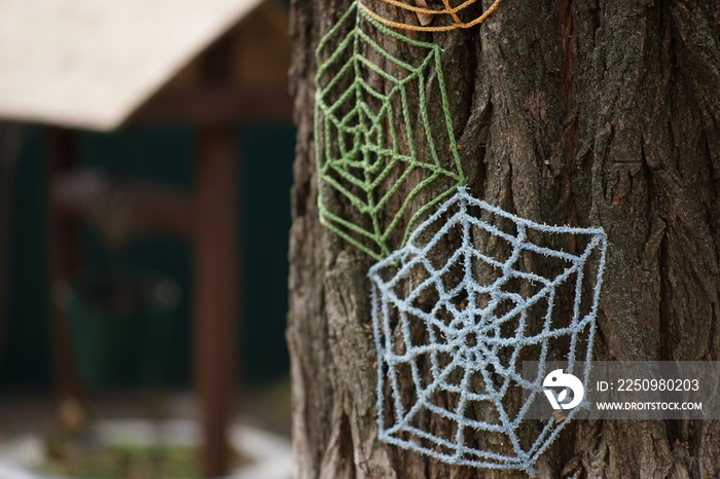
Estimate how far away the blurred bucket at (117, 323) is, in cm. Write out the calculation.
Endpoints: (56, 299), (179, 299)
Real size ~ 19.2 cm
Apparent size = 179 - 56 = 123 px
Focal length ~ 1840 px
Depth = focal length * real size / apparent size = 1840 * 19.2 / 123 = 287.2 cm
